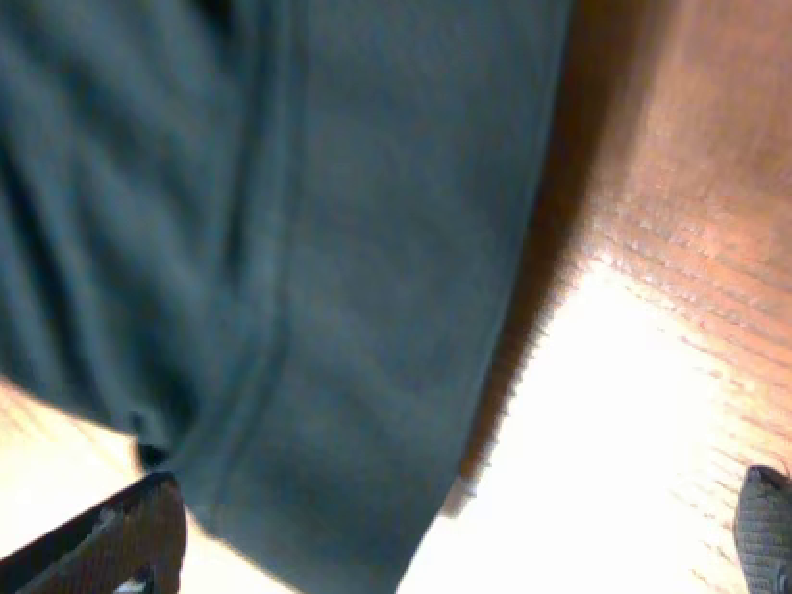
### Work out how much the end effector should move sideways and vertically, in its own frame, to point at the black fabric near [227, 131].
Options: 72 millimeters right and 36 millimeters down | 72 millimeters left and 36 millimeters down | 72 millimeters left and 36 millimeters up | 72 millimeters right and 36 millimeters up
72 millimeters left and 36 millimeters up

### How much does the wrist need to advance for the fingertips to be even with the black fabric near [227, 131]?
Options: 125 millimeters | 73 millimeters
125 millimeters

